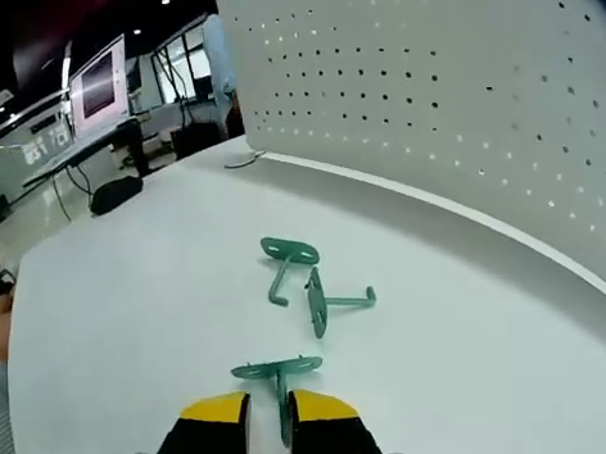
please estimate depth for the point at (306, 35)
Measure in millimetres. 255
Distance, the point at (236, 276) to the point at (227, 245) (millimetres)? 43
Guess how far the point at (227, 245) is from the lens. Measure in millimetres. 227
